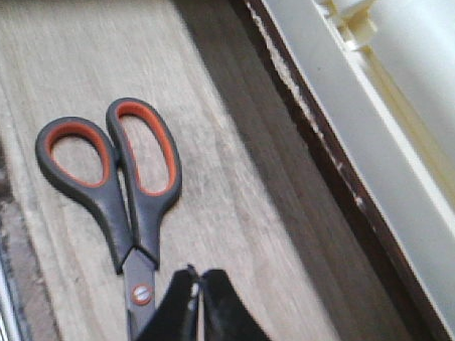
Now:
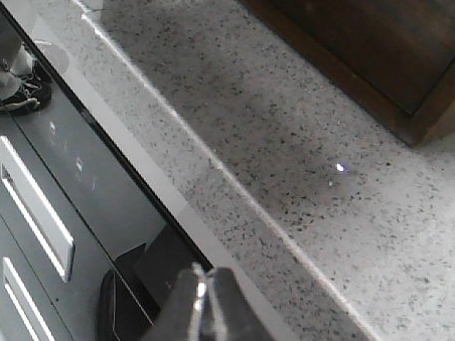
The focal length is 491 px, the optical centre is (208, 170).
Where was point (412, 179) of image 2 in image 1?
out of view
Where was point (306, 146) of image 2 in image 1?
out of view
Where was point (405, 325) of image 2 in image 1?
out of view
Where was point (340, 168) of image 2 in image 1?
out of view
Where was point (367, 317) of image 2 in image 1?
out of view
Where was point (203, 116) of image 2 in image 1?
out of view
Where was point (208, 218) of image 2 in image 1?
out of view
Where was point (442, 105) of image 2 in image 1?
out of view
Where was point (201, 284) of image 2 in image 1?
on the gripper
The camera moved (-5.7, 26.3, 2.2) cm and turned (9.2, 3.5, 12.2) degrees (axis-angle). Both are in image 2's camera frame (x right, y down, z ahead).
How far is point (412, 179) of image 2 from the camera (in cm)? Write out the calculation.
Match in image 1: out of view, so can't triangulate
Depth ≈ 26.9 cm
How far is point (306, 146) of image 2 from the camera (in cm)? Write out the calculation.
Match in image 1: out of view, so can't triangulate
Depth ≈ 26.6 cm
